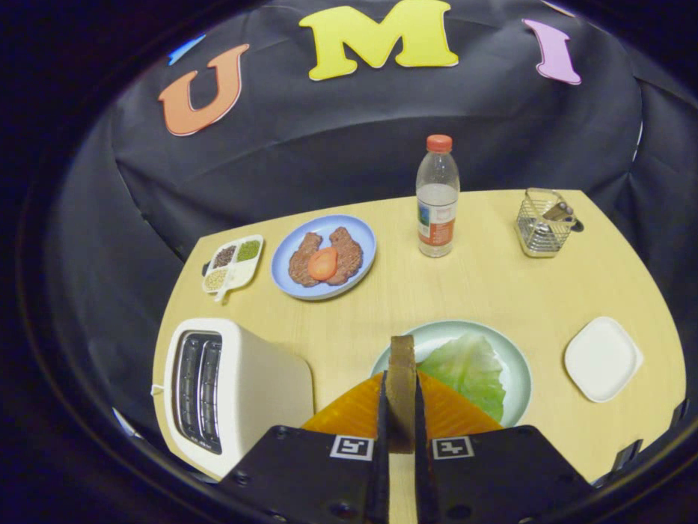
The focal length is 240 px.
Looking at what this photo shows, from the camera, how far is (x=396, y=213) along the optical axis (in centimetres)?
51.5

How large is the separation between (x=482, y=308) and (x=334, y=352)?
0.234 meters

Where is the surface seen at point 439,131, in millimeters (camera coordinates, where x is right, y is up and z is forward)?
(209, 393, 503)

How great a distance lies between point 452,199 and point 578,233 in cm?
35.4

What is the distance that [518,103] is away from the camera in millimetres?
375

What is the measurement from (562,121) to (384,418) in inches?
33.88

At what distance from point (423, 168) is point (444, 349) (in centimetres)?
27.4

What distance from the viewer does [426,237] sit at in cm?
37.1

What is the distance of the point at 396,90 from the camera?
1.415ft

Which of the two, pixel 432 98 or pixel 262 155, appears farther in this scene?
pixel 262 155

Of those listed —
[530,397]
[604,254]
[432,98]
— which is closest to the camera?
[530,397]

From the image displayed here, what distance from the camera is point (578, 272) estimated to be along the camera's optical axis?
29.0cm

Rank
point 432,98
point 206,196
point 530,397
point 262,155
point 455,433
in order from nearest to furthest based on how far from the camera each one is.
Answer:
point 455,433
point 530,397
point 432,98
point 262,155
point 206,196

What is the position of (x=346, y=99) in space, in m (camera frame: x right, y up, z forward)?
(-0.038, 0.458, 0.463)

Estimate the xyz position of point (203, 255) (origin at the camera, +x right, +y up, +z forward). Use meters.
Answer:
(-0.422, 0.024, 0.590)

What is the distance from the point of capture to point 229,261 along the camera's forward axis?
50.6 centimetres

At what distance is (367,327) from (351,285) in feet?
0.265

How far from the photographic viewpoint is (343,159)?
23.37 inches

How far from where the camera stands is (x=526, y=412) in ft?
0.549

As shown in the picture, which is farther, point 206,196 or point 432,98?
point 206,196

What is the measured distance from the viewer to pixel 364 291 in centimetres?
39.2

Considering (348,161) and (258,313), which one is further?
(348,161)

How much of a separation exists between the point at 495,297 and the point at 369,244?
9.58 inches
